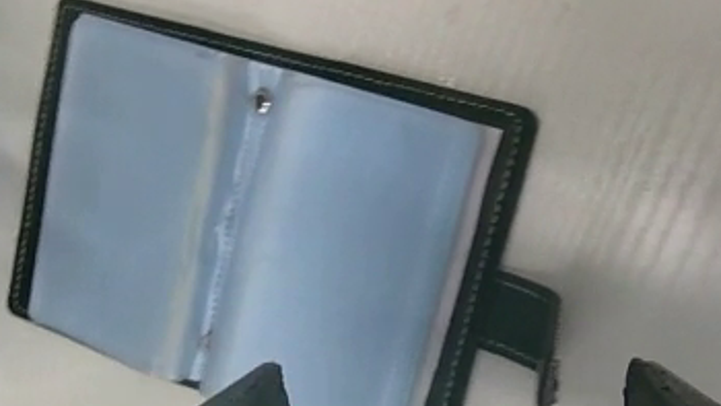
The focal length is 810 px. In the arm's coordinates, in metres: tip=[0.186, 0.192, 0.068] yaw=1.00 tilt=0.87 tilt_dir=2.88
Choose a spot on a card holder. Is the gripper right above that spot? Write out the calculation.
Card holder: pixel (242, 205)
Going straight down, the gripper lands at: (533, 339)
Gap right in the picture ≈ -0.080 m
Gap up in the picture ≈ 0.034 m
Picture right, in the arm's axes = (cos(yaw), sin(yaw)) = (cos(1.00), sin(1.00)) = (0.540, 0.841)
Picture up, in the arm's axes = (-sin(yaw), cos(yaw)) = (-0.841, 0.540)
Move = gap right · picture right + gap up · picture up = -0.080 · (0.540, 0.841) + 0.034 · (-0.841, 0.540) = (-0.072, -0.049) m
Goal = tip + move = (0.186, 0.192) + (-0.072, -0.049) = (0.114, 0.143) m
Length of the move = √((-0.072)² + (-0.049)²) = 0.087 m
Lined up (within 0.02 m)? 0.087 ≥ 0.02, so no
